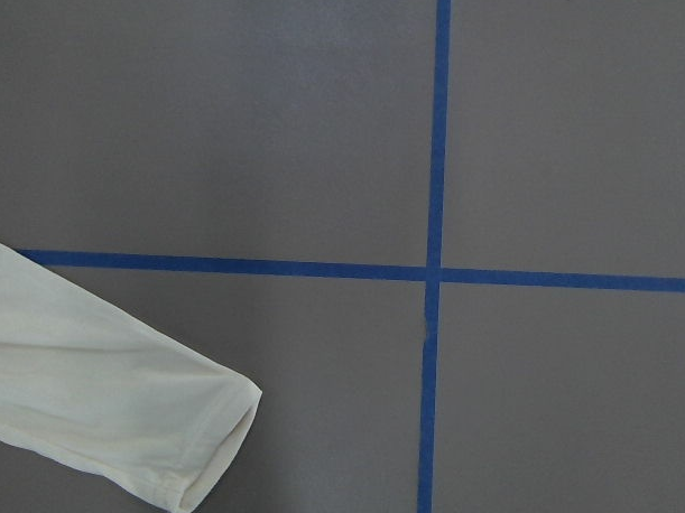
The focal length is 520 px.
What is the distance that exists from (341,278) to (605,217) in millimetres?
193

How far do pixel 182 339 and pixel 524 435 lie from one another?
0.24m

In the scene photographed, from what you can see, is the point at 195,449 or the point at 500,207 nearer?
the point at 195,449

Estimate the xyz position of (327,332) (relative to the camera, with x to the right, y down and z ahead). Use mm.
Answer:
(-10, 52, 354)

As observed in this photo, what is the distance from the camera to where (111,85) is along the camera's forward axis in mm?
353

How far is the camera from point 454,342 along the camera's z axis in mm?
359

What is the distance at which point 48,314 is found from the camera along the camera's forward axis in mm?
341

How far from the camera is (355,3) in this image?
1.200ft

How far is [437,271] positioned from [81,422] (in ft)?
0.84

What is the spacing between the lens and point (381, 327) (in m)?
0.36

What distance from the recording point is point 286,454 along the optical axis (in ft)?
1.15

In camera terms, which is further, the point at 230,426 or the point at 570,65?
the point at 570,65

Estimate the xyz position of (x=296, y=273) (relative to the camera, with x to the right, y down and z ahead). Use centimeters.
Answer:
(-3.1, 1.2, 35.5)

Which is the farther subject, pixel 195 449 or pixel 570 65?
pixel 570 65

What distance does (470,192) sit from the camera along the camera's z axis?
0.36 meters

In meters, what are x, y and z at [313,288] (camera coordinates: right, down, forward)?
(-0.020, 0.022, 0.355)

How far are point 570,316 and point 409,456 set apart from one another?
148mm

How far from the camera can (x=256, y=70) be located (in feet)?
1.18

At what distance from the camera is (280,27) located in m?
0.36

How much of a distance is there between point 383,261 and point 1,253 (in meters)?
0.26

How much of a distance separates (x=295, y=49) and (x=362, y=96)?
0.189 ft
